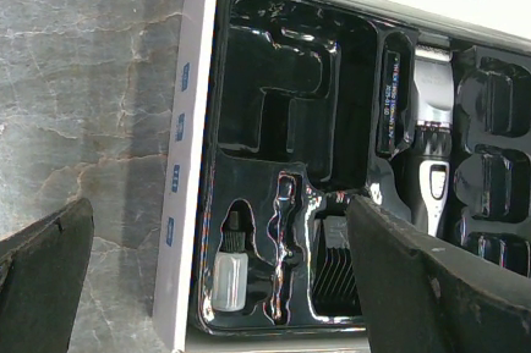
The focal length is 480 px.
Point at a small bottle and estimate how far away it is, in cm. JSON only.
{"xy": [230, 277], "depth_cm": 25.9}
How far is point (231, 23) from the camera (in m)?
0.30
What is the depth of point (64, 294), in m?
0.12
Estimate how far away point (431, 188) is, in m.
0.31
